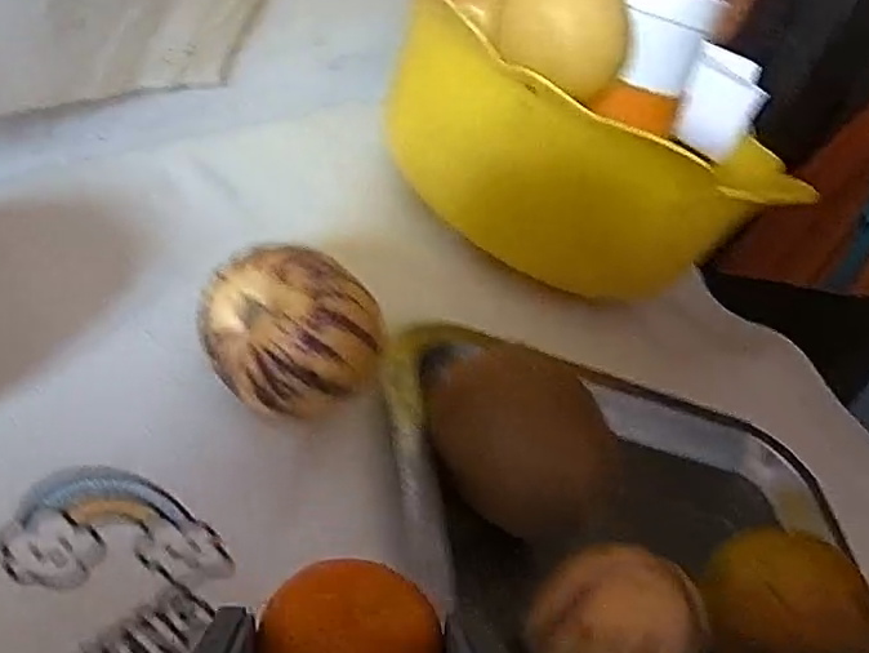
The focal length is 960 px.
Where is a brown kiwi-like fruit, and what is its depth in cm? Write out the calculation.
Pixel: (529, 453)
Edge pixels: (473, 352), (574, 532)
Span in the image = √((574 − 473)² + (532 − 352)²) = 206 px
Actual span ≈ 6.2 cm
Distance = focal length × actual span ÷ span in the image = 960 × 6.2 ÷ 206 = 28.9 cm
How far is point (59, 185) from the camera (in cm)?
32.5
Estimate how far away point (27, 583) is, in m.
0.21
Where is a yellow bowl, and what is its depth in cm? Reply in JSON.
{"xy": [593, 208], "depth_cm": 37.3}
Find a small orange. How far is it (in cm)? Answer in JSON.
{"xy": [350, 639], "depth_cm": 13.4}
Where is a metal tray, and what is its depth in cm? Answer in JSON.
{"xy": [700, 476], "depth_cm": 36.5}
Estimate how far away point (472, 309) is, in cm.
38.8
